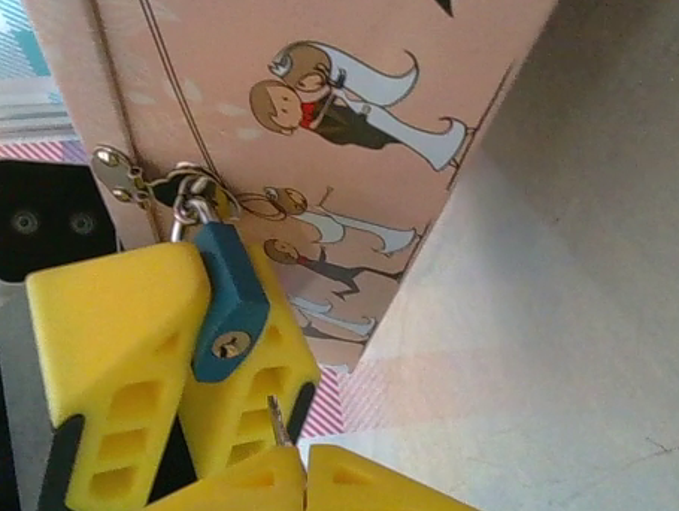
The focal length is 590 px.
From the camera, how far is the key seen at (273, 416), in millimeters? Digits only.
139
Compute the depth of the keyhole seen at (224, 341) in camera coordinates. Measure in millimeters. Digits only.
114
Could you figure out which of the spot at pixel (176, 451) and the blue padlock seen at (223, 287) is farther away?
spot at pixel (176, 451)
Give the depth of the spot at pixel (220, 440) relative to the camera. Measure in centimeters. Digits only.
13
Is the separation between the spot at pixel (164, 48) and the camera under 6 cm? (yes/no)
no
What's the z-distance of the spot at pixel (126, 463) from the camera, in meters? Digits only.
0.12
